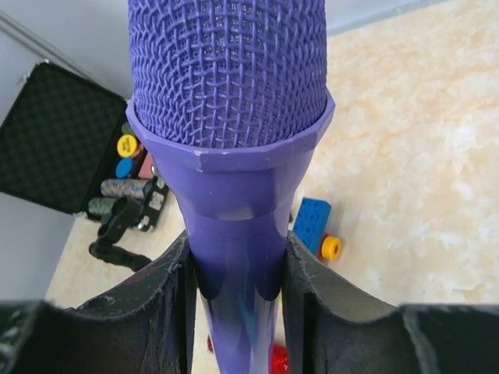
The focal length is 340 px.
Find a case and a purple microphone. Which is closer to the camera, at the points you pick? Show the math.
Case: at (50, 159), depth ≈ 72.0 cm
Purple microphone: at (231, 107), depth ≈ 7.0 cm
Comparison: 7.0 < 72.0
Closer to the camera: purple microphone
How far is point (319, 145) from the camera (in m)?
0.496
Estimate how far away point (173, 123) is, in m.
0.073
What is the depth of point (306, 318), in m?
0.088
